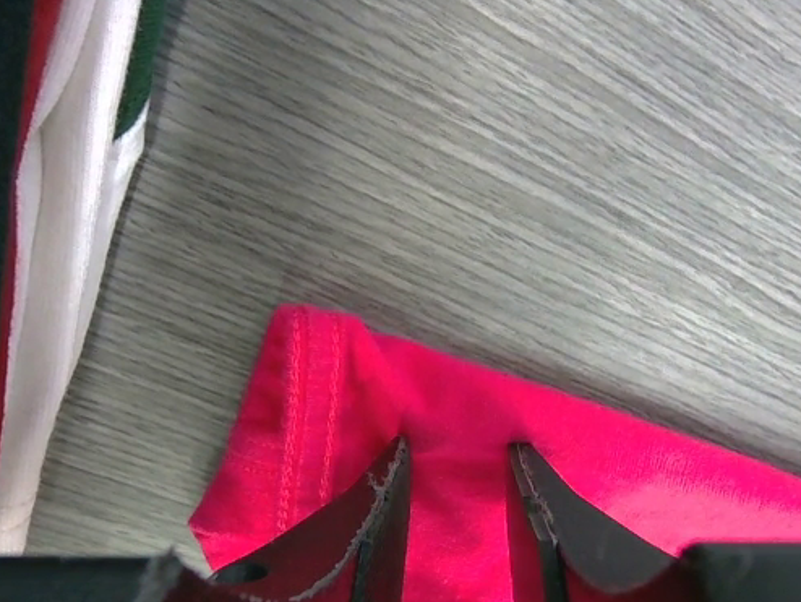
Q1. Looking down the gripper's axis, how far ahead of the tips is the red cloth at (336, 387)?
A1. 0.6 cm

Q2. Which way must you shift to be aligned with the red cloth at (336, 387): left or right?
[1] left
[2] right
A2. 1

